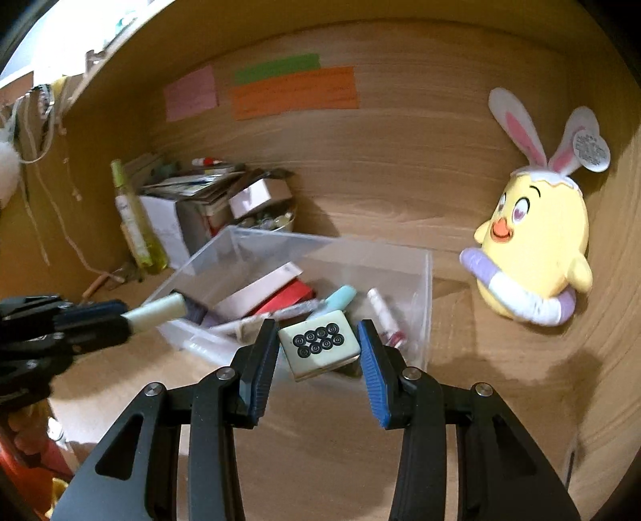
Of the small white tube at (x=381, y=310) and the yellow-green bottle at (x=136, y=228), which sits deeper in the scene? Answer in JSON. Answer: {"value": "yellow-green bottle"}
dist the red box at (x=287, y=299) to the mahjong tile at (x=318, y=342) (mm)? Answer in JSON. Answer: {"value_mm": 163}
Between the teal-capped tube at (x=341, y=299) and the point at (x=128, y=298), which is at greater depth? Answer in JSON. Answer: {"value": "point at (x=128, y=298)"}
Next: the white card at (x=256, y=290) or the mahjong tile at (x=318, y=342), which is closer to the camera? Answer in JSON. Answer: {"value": "mahjong tile"}
